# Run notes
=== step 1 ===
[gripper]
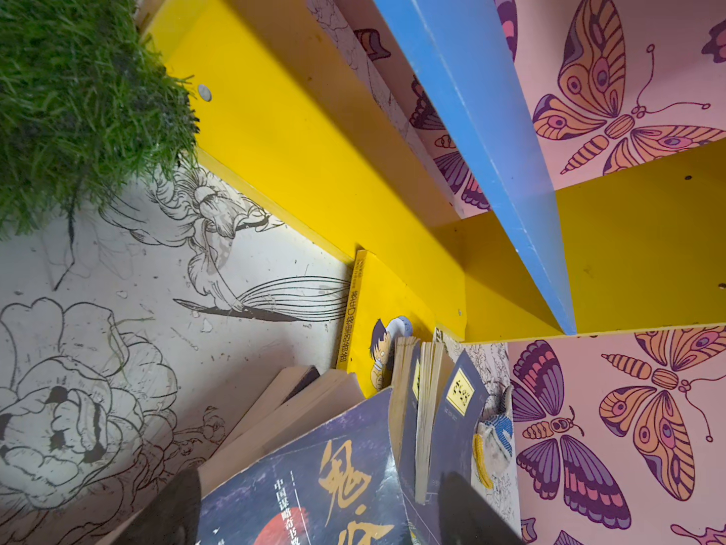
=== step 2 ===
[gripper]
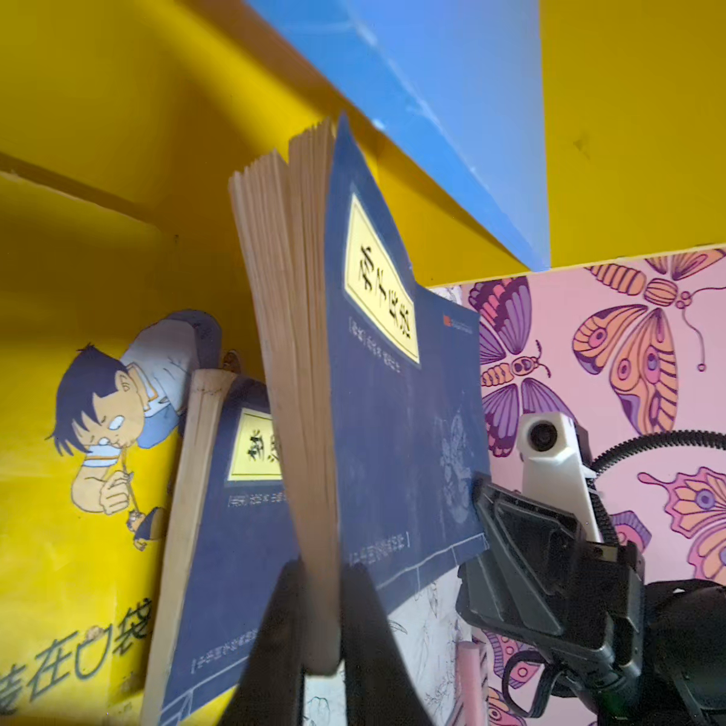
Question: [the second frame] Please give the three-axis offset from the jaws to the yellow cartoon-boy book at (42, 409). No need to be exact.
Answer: left 9 cm, up 1 cm, forward 5 cm

